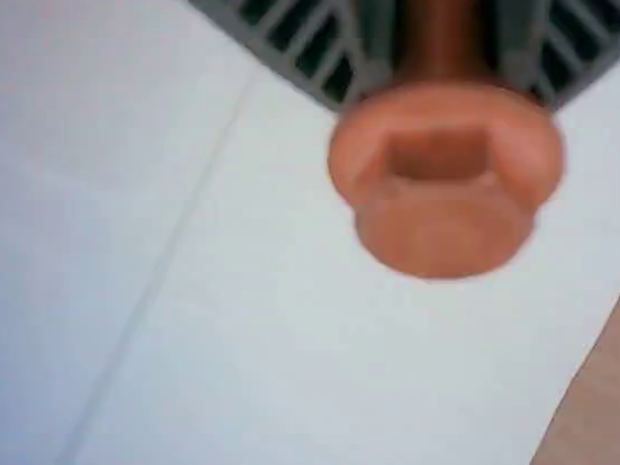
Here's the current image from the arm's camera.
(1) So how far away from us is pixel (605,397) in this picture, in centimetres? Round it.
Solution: It's roughly 24 centimetres from the lens.
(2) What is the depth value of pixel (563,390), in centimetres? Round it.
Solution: Roughly 24 centimetres from the viewpoint.
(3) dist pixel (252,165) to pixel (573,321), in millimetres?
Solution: Roughly 187 millimetres.
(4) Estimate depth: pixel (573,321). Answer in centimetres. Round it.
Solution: About 25 centimetres.
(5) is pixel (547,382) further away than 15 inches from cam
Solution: no
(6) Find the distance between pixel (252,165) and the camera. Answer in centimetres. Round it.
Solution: I'd say 29 centimetres.
